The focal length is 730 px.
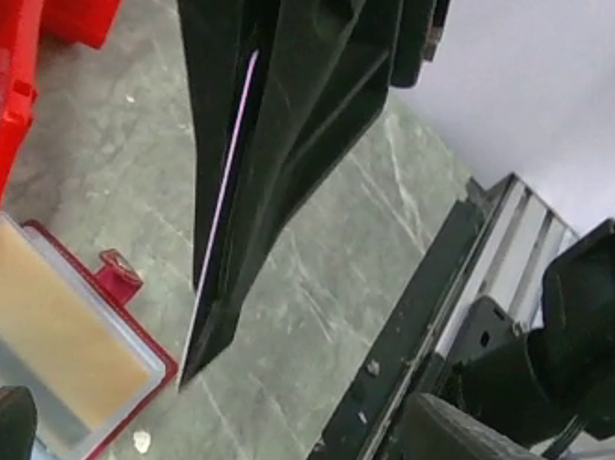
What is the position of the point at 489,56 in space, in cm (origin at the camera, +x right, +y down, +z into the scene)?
(15.0, -14.3, 65.0)

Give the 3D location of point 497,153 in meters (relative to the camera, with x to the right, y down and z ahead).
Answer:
(0.169, -0.068, 0.693)

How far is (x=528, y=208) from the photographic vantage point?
0.68 metres

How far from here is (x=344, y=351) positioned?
433 millimetres

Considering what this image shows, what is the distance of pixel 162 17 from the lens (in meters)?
0.51

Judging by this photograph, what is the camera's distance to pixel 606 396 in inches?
14.58

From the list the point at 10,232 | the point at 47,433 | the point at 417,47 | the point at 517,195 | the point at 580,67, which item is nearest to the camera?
the point at 47,433

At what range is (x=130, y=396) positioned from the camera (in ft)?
0.92

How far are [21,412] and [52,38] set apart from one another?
0.36 metres

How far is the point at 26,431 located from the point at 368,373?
0.35 metres

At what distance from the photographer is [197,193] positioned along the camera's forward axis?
0.18 m

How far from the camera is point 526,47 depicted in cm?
63.6

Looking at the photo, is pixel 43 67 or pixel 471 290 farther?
pixel 471 290

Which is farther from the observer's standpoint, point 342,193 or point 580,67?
point 580,67

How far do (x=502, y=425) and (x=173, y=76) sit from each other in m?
0.30

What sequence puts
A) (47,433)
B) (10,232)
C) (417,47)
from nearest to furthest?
1. (47,433)
2. (417,47)
3. (10,232)

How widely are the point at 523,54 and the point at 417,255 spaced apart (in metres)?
0.21

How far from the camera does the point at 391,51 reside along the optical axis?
0.659 feet

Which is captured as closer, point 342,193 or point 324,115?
point 324,115

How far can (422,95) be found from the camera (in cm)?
68.3

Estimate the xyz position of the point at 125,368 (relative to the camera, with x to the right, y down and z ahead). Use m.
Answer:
(-0.072, 0.055, 0.280)

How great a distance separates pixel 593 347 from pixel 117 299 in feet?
0.77

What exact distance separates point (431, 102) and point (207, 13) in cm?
54.0
